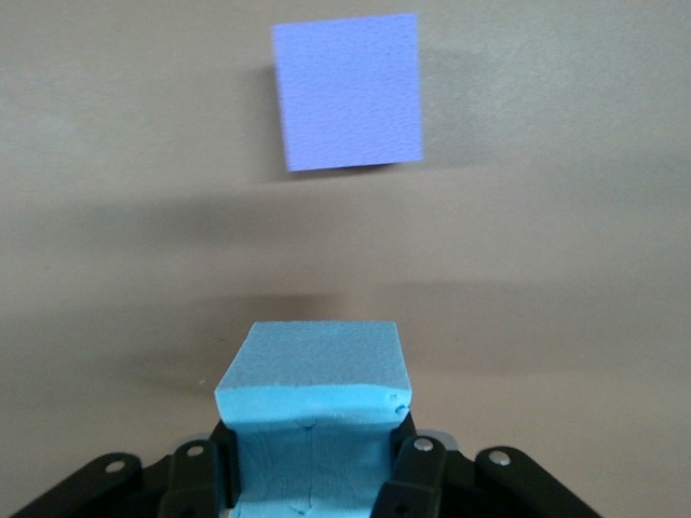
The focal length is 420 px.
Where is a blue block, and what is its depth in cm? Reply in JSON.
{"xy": [313, 373], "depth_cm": 12.9}
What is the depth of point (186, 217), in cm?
24.6
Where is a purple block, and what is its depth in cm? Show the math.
Pixel: (349, 93)
Endpoints: (279, 99), (420, 86)
Apparent size = √((420 − 279)² + (99 − 86)²) = 142 px
True size ≈ 5.9 cm
Distance = focal length × true size ÷ apparent size = 420 × 5.9 ÷ 142 = 17.5 cm
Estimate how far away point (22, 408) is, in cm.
28.2
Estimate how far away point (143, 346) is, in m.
0.269
